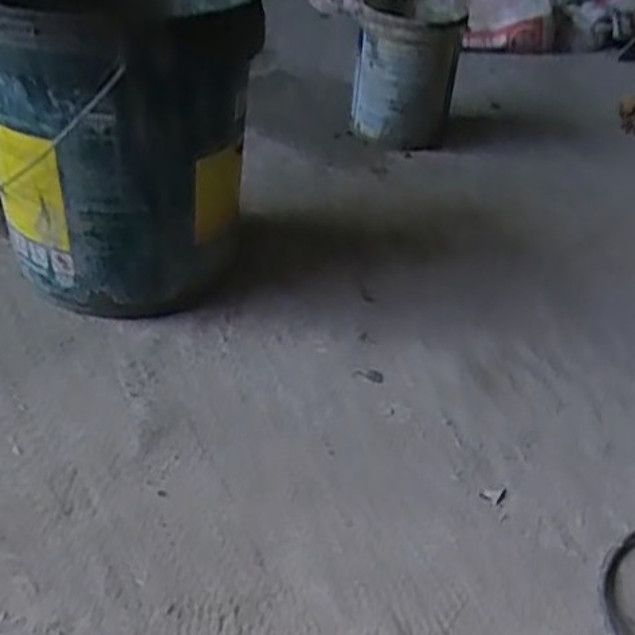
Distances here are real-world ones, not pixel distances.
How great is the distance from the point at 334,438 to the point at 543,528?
8.29 inches

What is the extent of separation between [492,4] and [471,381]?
1131mm

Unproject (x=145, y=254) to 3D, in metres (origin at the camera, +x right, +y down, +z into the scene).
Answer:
(-0.179, -0.065, 0.862)

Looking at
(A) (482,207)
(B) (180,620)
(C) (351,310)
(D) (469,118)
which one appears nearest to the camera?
(B) (180,620)

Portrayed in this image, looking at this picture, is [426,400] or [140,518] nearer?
[140,518]

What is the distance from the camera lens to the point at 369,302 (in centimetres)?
97.4

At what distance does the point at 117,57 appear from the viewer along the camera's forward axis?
2.414ft

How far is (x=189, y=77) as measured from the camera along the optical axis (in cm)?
77.6

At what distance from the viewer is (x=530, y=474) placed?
772 mm

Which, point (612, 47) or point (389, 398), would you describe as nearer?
point (389, 398)

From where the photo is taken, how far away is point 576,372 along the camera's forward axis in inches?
35.58

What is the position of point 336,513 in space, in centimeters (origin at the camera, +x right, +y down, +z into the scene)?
(1.7, 17.4, 71.4)

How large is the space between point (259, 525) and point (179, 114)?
0.392 metres

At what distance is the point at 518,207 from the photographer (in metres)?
1.257

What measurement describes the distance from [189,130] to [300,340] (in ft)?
0.818

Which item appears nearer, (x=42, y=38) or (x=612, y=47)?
(x=42, y=38)

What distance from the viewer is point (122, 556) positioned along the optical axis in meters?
0.652

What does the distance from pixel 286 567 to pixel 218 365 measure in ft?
0.854

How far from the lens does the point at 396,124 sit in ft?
4.383

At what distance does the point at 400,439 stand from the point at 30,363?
37.4 cm

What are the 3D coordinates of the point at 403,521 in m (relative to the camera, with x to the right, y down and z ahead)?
(0.076, 0.180, 0.712)

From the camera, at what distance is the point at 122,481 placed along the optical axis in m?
0.720

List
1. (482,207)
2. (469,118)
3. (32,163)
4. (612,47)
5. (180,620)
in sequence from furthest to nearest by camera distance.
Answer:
(612,47) → (469,118) → (482,207) → (32,163) → (180,620)
